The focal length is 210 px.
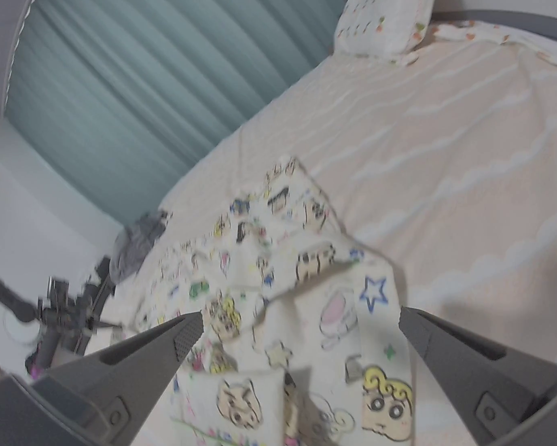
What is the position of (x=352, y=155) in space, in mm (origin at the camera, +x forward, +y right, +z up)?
(267, 100, 92)

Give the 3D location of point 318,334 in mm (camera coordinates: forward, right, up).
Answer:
(156, 31, -90)

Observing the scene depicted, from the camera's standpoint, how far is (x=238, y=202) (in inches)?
15.17

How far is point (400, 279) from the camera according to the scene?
0.456ft

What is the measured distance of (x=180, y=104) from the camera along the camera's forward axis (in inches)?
53.51

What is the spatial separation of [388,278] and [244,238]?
203 millimetres

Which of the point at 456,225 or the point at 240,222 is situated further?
the point at 240,222

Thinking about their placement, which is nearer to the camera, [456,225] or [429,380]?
[429,380]

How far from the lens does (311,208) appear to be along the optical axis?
238 millimetres

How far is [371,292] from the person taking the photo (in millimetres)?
141

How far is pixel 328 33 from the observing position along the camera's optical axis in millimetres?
1042

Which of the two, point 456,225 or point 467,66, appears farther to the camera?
point 467,66

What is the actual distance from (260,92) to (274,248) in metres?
1.40

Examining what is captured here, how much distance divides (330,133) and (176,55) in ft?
4.83

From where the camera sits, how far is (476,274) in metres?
0.10

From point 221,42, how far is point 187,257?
139.8cm

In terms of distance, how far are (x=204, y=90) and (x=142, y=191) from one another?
1246 millimetres

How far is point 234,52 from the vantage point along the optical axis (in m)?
1.11

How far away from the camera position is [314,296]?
0.18 m

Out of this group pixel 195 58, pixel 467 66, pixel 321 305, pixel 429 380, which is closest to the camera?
pixel 429 380

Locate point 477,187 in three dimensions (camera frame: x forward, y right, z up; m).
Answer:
(0.127, 0.165, 0.027)

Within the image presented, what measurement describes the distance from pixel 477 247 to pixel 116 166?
2439 millimetres

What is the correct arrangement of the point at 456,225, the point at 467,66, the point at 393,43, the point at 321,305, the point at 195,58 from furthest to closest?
the point at 195,58
the point at 393,43
the point at 467,66
the point at 321,305
the point at 456,225
